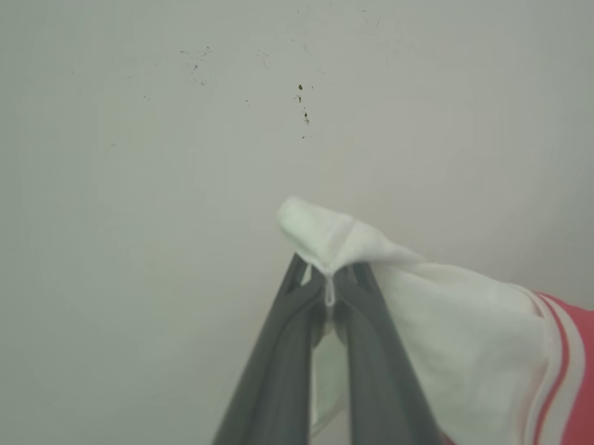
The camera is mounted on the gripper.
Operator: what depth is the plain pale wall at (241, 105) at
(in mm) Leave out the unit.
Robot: 357
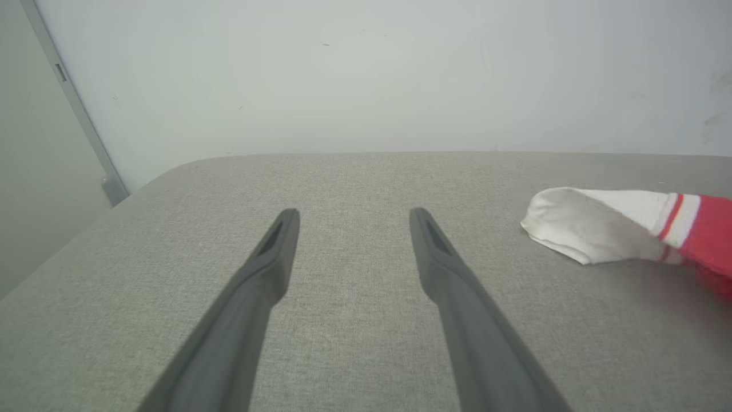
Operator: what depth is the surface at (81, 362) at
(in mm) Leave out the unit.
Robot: 195
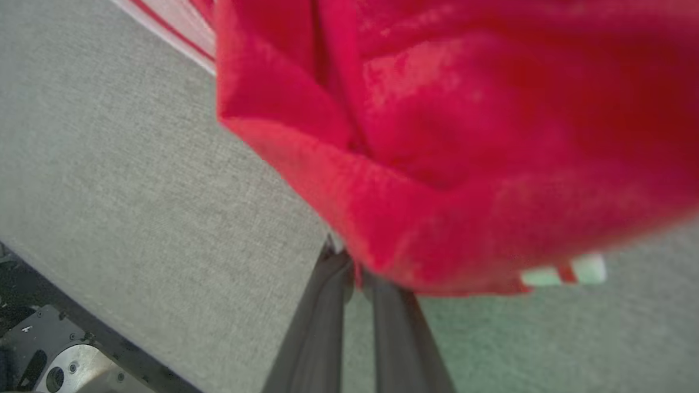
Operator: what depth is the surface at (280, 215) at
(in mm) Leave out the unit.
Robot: 111
